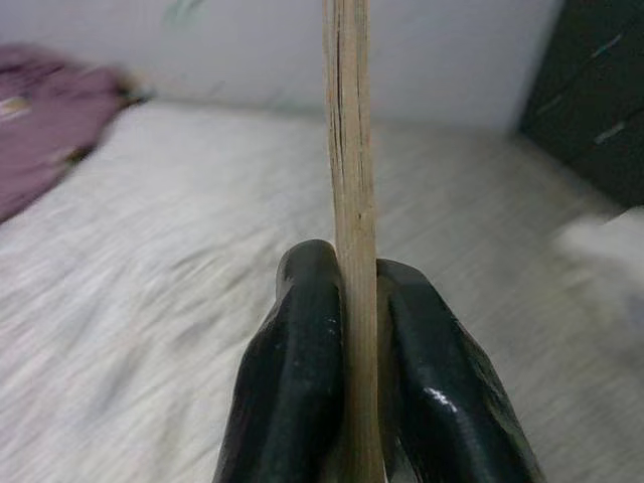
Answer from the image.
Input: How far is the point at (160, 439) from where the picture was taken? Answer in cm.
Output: 42.4 cm, roughly.
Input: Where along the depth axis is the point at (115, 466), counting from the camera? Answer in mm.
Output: It's 397 mm away.
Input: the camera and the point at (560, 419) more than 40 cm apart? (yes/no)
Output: yes
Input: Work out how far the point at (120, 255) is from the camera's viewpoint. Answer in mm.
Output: Somewhere near 675 mm.
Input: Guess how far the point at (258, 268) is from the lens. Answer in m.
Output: 0.680 m or so.
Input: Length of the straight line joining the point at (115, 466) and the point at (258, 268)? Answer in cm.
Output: Around 34.6 cm.
